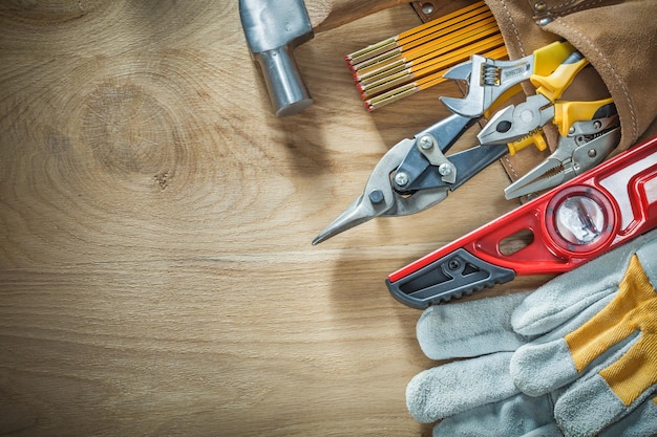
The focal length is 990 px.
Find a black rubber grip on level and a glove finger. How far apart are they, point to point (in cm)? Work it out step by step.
Black rubber grip on level: pixel (447, 280), depth ≈ 65.6 cm
Glove finger: pixel (573, 291), depth ≈ 65.0 cm
Difference across the image ≈ 8.2 cm
Depth difference = 65.6 - 65.0 = 0.6 cm
Total distance = √(difference across the image² + depth difference²) = √(8.2² + 0.6²) = 8.2 cm
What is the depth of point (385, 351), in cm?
67.1
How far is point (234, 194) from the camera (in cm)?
67.2
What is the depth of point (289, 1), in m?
0.641
